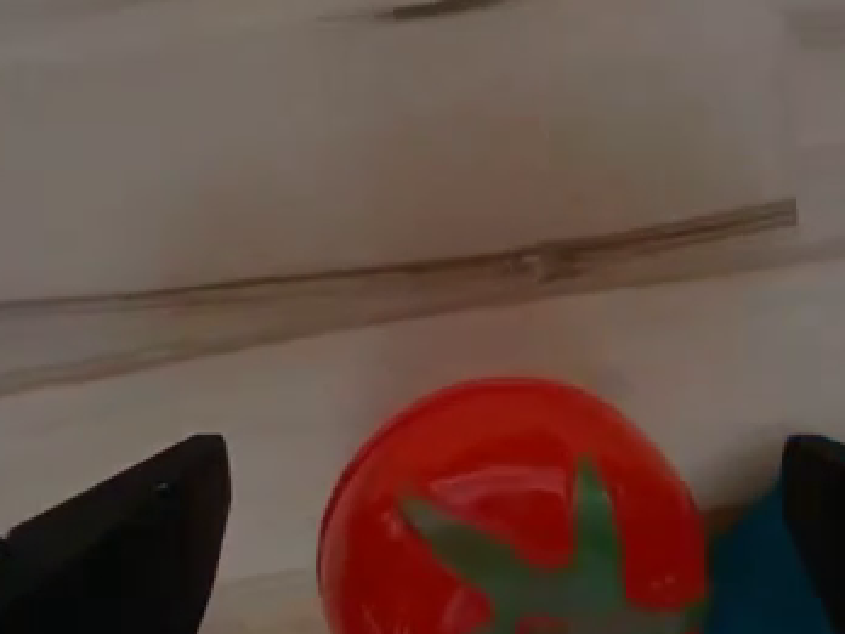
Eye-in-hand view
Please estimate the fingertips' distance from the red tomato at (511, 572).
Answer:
17 mm
